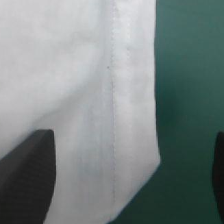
**How far must the fingertips go to be at the T-shirt at <2, 55>? (Unit: centimetres) No need to be exact. Answer in JSON.**
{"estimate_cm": 6}

